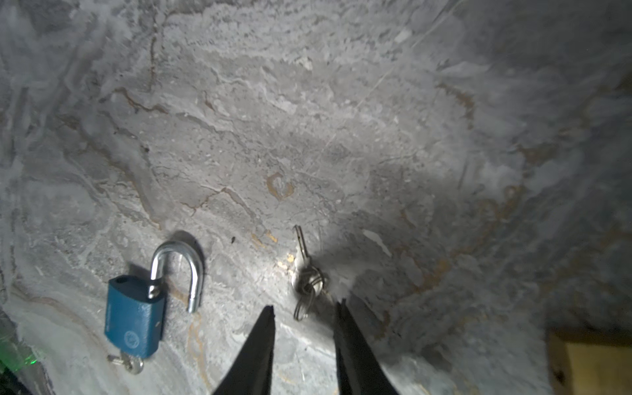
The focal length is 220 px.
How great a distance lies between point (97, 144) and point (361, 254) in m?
0.179

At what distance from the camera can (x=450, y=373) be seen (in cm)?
9.1

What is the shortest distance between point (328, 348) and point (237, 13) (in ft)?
0.523

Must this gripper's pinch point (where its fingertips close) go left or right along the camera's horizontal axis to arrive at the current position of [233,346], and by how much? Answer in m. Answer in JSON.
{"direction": "left", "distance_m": 0.039}

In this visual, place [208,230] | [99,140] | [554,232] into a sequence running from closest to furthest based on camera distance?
[554,232], [208,230], [99,140]

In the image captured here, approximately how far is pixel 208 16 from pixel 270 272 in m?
0.127

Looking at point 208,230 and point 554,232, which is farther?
point 208,230

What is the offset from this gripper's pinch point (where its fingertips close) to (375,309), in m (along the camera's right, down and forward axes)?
(0.032, -0.002, 0.004)

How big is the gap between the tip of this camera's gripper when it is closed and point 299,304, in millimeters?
15

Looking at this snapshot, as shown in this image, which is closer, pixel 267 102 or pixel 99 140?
pixel 267 102

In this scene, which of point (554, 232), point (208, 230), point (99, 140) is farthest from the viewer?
point (99, 140)

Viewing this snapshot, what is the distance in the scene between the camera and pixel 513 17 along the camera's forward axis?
0.076 m

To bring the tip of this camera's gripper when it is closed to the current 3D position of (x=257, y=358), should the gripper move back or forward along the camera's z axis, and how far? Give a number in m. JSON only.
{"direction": "back", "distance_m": 0.028}

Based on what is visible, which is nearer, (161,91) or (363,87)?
(363,87)

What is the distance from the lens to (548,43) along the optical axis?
0.243 ft

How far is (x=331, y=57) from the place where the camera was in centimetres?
9.6

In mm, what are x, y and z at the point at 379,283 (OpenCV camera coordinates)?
(33, 38, 97)

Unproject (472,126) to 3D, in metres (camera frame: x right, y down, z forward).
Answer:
(0.062, -0.023, 0.082)

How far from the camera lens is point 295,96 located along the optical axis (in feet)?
0.337

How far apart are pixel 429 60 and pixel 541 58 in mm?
34

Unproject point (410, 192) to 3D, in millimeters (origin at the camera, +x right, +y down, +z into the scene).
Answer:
(43, 0, 91)

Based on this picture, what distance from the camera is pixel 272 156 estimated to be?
0.356 feet

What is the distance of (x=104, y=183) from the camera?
0.148 m

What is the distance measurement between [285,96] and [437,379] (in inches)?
5.23

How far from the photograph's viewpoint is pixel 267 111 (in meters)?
0.108

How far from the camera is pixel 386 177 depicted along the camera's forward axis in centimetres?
9.3
